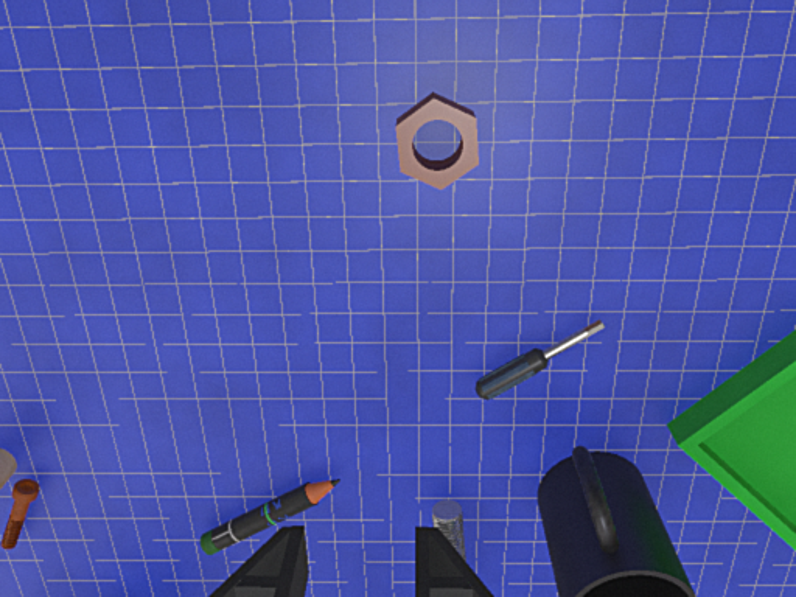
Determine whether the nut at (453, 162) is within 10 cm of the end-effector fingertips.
No
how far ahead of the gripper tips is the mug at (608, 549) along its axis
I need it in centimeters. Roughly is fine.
Approx. 18 cm.
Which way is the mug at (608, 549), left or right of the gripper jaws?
Going by the photo, right.
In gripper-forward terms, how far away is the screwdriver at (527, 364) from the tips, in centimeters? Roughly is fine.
About 25 cm, forward only.
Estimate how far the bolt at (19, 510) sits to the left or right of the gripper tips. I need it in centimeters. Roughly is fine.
Best guess: 25 cm left.
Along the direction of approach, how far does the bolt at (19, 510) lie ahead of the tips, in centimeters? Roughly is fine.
25 cm forward.
